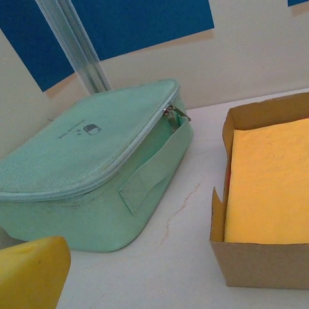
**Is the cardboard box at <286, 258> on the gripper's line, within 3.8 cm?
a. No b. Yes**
a.

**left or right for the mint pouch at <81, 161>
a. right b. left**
b.

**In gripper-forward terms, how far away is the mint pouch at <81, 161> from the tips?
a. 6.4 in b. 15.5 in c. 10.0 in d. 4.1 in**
a.

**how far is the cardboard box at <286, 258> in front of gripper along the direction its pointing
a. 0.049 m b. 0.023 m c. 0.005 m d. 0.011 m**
a.

